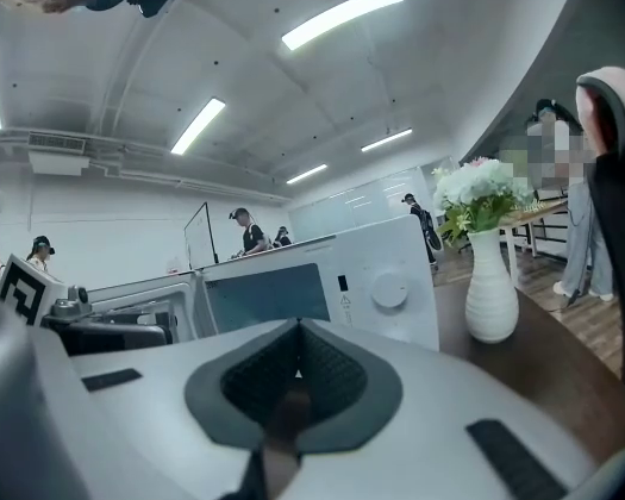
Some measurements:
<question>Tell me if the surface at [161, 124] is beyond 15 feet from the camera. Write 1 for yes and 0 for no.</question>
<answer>0</answer>
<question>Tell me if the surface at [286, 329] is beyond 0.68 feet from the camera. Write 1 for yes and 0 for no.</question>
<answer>0</answer>
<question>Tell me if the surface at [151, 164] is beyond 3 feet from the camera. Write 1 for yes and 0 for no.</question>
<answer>1</answer>
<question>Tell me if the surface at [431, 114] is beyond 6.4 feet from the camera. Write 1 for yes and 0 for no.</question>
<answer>1</answer>
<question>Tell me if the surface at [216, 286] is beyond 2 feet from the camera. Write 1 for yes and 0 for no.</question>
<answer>0</answer>
